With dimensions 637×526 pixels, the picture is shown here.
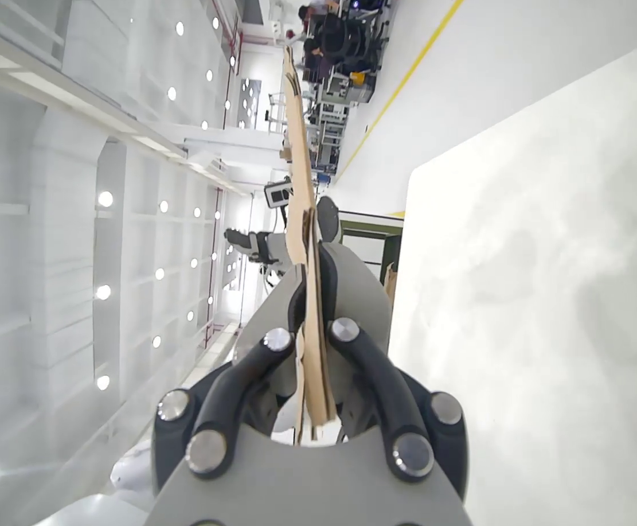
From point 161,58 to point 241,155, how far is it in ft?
7.310

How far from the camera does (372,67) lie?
12.374ft

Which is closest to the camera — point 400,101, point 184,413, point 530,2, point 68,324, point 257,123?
point 184,413

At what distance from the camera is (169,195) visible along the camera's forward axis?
6045 millimetres

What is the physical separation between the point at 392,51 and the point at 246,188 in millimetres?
5368

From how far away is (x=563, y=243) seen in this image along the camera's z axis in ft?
0.893

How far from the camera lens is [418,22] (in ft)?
8.027

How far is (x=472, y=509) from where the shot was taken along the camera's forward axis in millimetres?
357

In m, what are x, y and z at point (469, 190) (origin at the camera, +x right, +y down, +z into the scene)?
(0.256, -0.124, 0.452)

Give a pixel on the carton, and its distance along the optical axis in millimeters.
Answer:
[307,270], 116 millimeters

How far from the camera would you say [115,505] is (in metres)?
0.362

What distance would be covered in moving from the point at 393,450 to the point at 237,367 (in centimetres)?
4.6

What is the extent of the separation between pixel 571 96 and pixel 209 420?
426mm

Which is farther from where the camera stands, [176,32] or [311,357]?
[176,32]

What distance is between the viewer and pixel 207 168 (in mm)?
6456

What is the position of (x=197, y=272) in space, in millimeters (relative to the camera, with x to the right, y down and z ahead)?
(-3239, 238, 7150)

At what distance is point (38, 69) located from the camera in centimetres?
271.9

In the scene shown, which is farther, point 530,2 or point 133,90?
point 133,90
